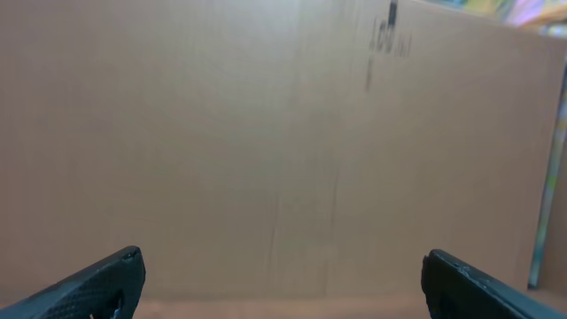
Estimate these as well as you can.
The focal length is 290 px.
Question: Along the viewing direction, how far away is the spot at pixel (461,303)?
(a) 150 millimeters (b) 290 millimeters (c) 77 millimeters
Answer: (c) 77 millimeters

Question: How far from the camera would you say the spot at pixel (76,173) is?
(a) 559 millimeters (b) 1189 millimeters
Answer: (a) 559 millimeters

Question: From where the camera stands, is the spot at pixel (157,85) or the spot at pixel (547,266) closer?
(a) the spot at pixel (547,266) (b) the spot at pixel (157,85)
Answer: (b) the spot at pixel (157,85)

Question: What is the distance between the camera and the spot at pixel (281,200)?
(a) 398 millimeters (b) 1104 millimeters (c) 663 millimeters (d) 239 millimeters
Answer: (c) 663 millimeters

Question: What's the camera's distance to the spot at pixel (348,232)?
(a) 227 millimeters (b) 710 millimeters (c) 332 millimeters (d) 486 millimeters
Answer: (b) 710 millimeters

